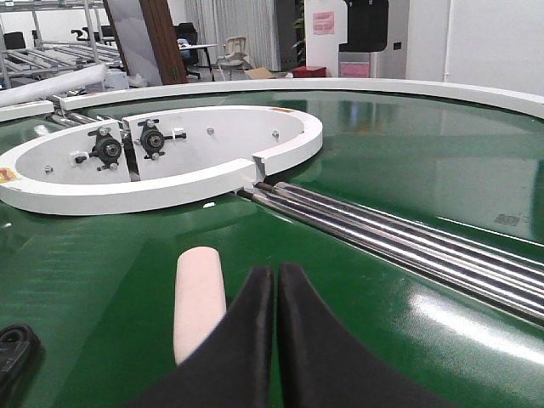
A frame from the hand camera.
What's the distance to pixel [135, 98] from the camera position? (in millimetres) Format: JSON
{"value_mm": 1551}

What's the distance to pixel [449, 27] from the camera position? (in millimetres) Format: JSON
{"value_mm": 3047}

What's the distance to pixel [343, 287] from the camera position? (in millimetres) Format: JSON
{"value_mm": 414}

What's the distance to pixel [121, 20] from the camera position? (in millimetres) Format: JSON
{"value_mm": 2074}

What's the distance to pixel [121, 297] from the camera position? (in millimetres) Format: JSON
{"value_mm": 425}

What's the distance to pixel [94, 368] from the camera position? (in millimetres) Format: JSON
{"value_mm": 339}

